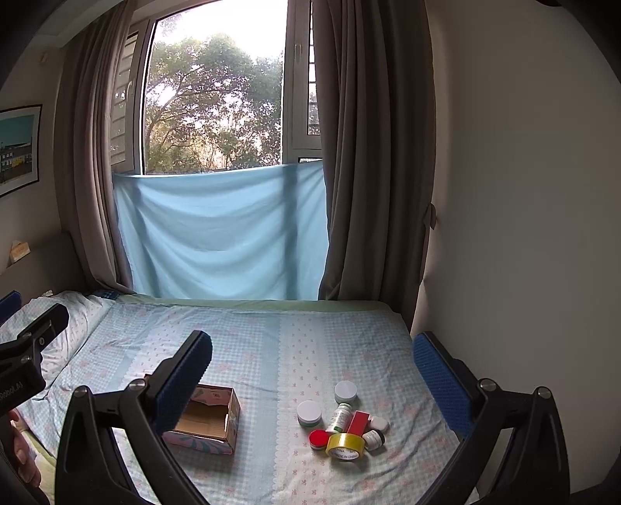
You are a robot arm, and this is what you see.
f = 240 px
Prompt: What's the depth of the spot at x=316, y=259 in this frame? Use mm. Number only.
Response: 1297

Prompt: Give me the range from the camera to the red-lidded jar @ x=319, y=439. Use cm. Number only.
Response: 50.4

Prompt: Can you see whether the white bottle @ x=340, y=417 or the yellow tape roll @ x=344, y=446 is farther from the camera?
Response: white bottle

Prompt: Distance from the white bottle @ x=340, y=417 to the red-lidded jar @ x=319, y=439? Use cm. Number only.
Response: 9.1

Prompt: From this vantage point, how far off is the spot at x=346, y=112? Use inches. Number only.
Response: 30.0

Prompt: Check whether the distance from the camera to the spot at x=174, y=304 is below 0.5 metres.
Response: no

